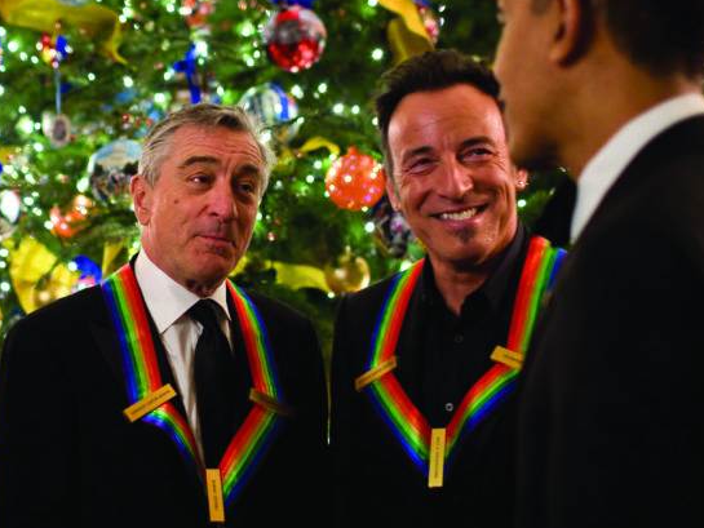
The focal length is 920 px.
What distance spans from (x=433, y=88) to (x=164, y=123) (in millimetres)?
542

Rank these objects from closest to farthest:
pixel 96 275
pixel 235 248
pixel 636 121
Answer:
pixel 636 121 → pixel 235 248 → pixel 96 275

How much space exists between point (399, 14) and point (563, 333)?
2060 mm

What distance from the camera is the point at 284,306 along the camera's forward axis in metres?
2.00

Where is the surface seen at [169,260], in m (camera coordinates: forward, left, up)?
(1.78, 0.36, 0.01)

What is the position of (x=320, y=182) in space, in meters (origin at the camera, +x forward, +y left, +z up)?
(3.04, 0.10, 0.27)

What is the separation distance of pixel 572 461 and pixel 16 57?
296cm

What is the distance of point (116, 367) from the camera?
1.68 metres

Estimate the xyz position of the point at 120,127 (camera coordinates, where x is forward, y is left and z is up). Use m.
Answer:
(3.14, 0.80, 0.48)

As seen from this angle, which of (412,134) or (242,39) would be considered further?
(242,39)

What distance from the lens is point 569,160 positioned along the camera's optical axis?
4.13 ft

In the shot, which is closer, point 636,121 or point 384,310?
point 636,121

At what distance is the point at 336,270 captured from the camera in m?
2.89

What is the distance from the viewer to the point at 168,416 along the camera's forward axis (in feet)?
5.45

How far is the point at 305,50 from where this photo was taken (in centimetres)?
261

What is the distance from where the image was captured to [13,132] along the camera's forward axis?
3.38 m

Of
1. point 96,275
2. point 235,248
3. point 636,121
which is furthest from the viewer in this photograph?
point 96,275

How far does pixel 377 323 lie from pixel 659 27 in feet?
2.76

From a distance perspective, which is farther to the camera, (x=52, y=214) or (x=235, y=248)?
(x=52, y=214)

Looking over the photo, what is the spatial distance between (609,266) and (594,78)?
29 cm

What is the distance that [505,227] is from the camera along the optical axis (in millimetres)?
1825

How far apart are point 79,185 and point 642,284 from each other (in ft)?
7.75

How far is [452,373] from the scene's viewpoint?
1727mm
